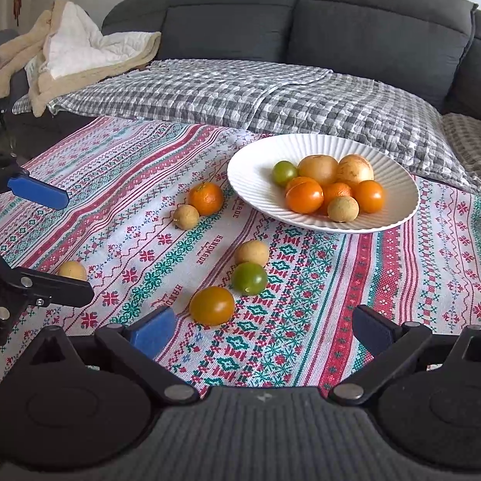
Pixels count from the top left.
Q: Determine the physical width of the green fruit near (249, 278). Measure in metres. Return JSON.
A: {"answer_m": 0.028}
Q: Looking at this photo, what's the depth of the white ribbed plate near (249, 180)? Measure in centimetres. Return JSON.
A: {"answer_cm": 30.6}
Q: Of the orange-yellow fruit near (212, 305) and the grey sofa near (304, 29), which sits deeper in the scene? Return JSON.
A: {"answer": "grey sofa"}
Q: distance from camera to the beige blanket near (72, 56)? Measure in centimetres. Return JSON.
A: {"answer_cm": 81.4}
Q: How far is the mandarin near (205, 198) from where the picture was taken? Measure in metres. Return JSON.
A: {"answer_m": 0.288}
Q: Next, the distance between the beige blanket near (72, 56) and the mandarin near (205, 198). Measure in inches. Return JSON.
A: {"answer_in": 45.8}
